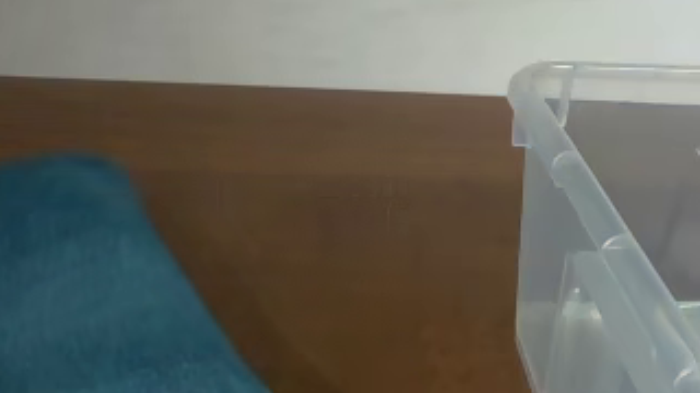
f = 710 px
(1) What is the distance between the camera and the surface at (451, 210)?
Solution: 458 mm
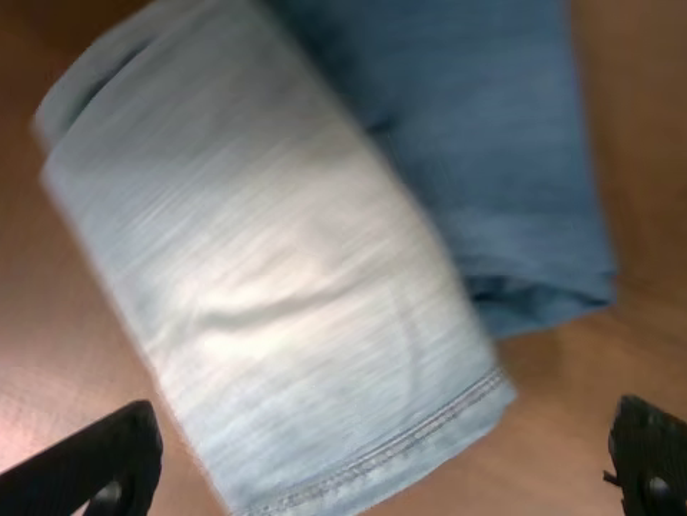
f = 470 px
(2) What is the distance between the camera and the surface at (611, 419)?
Solution: 260 mm
